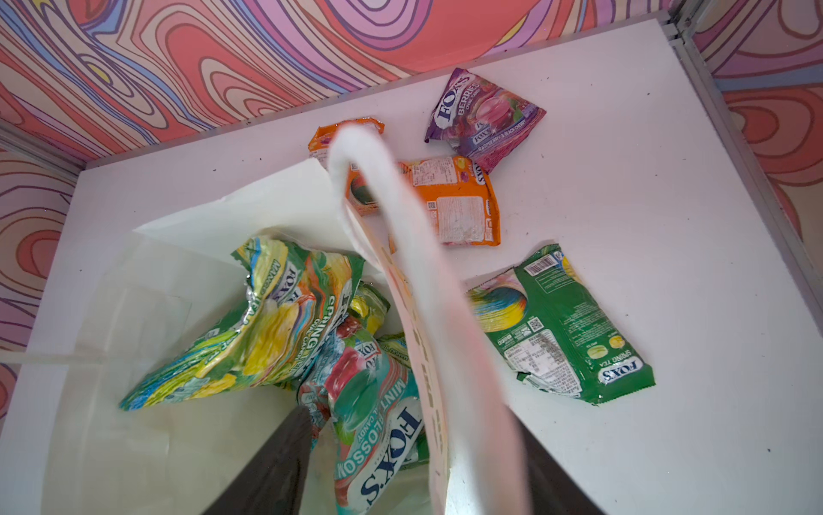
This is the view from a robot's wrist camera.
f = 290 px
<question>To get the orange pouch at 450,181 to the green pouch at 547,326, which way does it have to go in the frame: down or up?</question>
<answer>down</answer>
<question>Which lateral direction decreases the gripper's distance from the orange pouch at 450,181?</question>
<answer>right</answer>
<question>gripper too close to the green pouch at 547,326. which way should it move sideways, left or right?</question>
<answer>left</answer>
